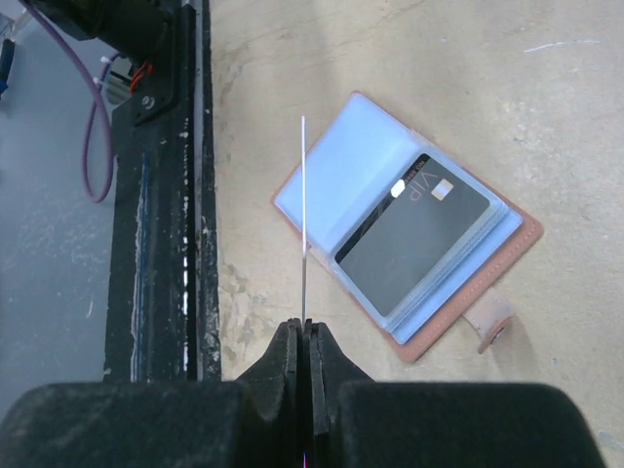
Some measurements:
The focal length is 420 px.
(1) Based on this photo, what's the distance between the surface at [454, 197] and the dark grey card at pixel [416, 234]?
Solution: I get 2.9cm.
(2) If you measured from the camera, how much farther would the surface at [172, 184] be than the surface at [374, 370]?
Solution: By about 15.9cm.
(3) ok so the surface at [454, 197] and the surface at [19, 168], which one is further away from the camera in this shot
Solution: That would be the surface at [19, 168].
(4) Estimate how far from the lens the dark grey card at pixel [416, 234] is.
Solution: Estimated at 24.2cm.
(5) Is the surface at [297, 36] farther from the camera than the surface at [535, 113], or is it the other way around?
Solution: My answer is the surface at [297, 36].
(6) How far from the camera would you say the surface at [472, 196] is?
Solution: About 22.8cm from the camera.
